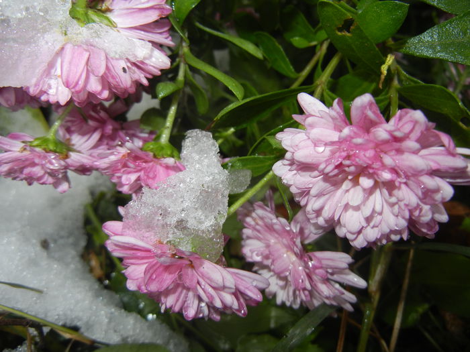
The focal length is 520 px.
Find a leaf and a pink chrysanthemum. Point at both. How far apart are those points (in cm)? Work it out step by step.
Leaf: at (255, 107), depth: about 15.9 cm
Pink chrysanthemum: at (182, 276), depth: about 14.5 cm
Gap in the image plane: about 5.4 cm
Depth gap = 15.9 - 14.5 = 1.4 cm
Straight-line distance = sqrt(gap in the image plane^2 + depth gap^2) = sqrt(5.4^2 + 1.4^2) = 5.6 cm
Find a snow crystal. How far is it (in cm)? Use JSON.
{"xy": [186, 201], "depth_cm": 15.5}
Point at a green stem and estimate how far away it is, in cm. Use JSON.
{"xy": [173, 105], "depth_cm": 16.9}
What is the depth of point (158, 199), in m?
0.153
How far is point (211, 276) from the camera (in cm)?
14.0
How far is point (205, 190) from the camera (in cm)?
15.7
